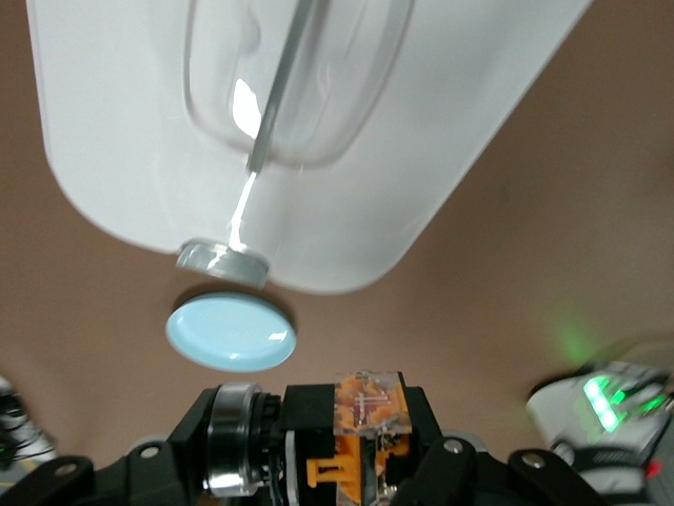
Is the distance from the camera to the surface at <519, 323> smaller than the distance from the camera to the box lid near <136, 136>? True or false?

False.

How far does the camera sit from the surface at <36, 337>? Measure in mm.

632 millimetres.

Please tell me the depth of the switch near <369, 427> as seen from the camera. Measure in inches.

4.8 inches.

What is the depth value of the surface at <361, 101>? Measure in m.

0.218 metres.

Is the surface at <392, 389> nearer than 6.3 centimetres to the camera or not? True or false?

False.

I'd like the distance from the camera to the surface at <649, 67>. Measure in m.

0.349 metres.

